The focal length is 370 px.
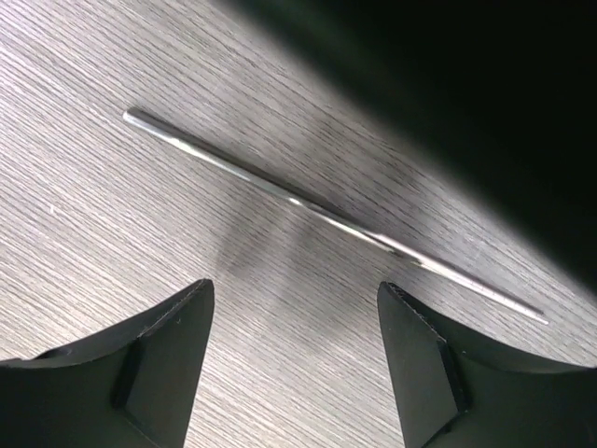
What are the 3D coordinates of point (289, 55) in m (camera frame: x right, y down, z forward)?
(-0.004, -0.058, 0.126)

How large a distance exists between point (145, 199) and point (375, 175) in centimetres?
9.5

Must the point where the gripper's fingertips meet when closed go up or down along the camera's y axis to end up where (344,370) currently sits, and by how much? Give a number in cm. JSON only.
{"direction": "down", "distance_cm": 5.0}

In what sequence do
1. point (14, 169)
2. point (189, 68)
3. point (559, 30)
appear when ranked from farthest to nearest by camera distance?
point (14, 169), point (189, 68), point (559, 30)

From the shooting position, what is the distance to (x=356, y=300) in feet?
0.513

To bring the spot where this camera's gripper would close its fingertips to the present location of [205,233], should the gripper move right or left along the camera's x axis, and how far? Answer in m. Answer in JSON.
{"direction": "left", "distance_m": 0.037}

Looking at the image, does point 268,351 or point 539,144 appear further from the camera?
point 268,351

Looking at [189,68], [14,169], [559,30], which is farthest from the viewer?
[14,169]

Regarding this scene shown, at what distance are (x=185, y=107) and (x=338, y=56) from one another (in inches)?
2.35

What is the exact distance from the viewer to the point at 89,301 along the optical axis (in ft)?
0.579

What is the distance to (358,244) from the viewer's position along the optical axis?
0.147 meters

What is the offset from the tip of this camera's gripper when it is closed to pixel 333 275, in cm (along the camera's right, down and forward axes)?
(1.7, 0.4, 0.5)

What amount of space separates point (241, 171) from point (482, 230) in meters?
0.096

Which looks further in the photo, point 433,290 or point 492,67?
point 433,290

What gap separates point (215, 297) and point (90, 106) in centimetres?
9.4

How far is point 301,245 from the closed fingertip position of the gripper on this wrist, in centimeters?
1.0

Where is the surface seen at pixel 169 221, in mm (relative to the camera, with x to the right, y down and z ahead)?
(-56, -1, 156)

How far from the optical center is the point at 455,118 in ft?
0.409

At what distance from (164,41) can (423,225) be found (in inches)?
4.62

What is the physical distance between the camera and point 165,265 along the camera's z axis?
0.163 meters

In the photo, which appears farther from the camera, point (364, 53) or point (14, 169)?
point (14, 169)

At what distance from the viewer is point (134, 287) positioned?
0.556 ft

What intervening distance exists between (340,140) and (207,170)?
0.176 ft

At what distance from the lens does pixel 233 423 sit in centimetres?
19.2

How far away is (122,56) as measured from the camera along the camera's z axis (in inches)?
5.28

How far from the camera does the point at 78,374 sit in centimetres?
6.0

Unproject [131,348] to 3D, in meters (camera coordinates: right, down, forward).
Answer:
(-0.037, 0.027, 0.079)
